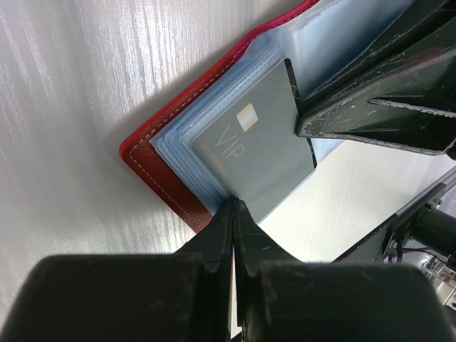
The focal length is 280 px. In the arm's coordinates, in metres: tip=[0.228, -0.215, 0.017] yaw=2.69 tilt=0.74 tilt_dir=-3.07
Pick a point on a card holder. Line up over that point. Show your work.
Card holder: at (320, 38)
Spot straight below the gripper: (223, 199)
Gap right in the image ≈ 0.049 m
Gap up in the image ≈ 0.079 m
Image right, in the arm's axes = (cos(yaw), sin(yaw)) = (cos(2.69), sin(2.69)) = (-0.900, 0.436)
Image up, in the arm's axes = (-sin(yaw), cos(yaw)) = (-0.436, -0.900)
Move = gap right × image right + gap up × image up = 0.049 × (-0.900, 0.436) + 0.079 × (-0.436, -0.900) = (-0.079, -0.050) m
New position = tip + move = (0.228, -0.215) + (-0.079, -0.050) = (0.149, -0.265) m
Distance to move = √((-0.079)² + (-0.050)²) = 0.093 m
Lined up to begin with (within 0.02 m)? 0.093 ≥ 0.02, so no
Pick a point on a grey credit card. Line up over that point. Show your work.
Grey credit card: at (251, 147)
Spot straight below the gripper: (223, 199)
Gap right in the image ≈ 0.008 m
Gap up in the image ≈ 0.035 m
Image right, in the arm's axes = (cos(yaw), sin(yaw)) = (cos(2.69), sin(2.69)) = (-0.900, 0.436)
Image up, in the arm's axes = (-sin(yaw), cos(yaw)) = (-0.436, -0.900)
Move = gap right × image right + gap up × image up = 0.008 × (-0.900, 0.436) + 0.035 × (-0.436, -0.900) = (-0.022, -0.028) m
New position = tip + move = (0.228, -0.215) + (-0.022, -0.028) = (0.206, -0.243) m
Distance to move = √((-0.022)² + (-0.028)²) = 0.036 m
Lined up to begin with (within 0.02 m)? 0.036 ≥ 0.02, so no
